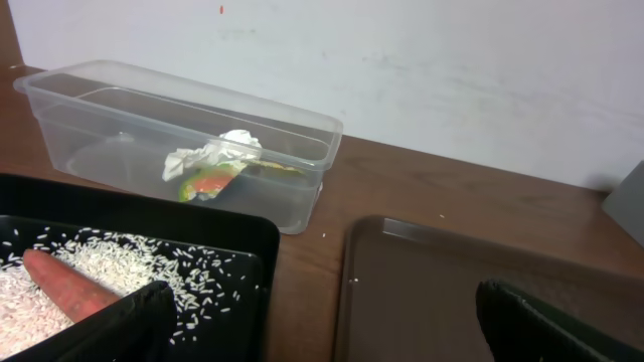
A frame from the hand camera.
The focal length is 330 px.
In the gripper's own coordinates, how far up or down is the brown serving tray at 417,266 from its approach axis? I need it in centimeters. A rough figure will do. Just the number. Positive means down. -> 17
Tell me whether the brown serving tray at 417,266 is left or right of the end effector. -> right
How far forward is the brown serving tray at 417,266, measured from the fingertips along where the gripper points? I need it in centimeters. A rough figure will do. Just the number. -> 21
